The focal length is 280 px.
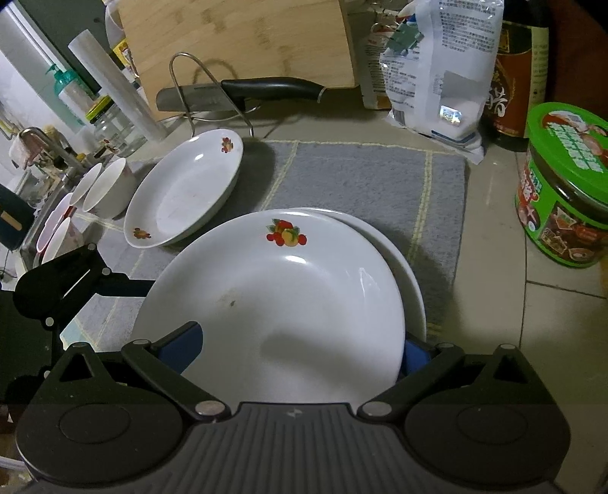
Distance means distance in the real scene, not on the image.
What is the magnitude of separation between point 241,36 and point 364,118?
0.17m

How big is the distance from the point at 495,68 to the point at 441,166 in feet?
0.34

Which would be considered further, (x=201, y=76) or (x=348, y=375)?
(x=201, y=76)

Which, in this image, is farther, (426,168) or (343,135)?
(343,135)

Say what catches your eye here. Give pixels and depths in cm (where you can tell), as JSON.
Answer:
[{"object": "green jar", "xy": [566, 189]}, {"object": "wire rack", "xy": [189, 61]}, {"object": "knife", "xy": [265, 86], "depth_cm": 25.9}, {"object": "grey mat", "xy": [361, 175], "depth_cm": 24.4}, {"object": "large white plate", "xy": [274, 304], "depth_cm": 17.9}]

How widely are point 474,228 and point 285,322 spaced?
153mm

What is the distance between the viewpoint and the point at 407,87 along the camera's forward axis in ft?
0.68

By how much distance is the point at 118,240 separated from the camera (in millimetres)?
365

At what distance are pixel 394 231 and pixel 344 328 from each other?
3.73 inches

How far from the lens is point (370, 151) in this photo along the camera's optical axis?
25.5 cm

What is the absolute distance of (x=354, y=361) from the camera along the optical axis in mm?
135

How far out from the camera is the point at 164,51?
0.29 metres

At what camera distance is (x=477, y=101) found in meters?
0.17

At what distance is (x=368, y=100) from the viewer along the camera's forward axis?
10.86 inches

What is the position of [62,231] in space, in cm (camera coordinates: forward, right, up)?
(40.0, -43.9, 5.6)

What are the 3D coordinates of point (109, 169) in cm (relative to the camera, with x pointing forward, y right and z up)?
(40.9, -33.1, 16.4)

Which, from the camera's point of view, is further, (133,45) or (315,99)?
(133,45)

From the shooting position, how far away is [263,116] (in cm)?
37.1
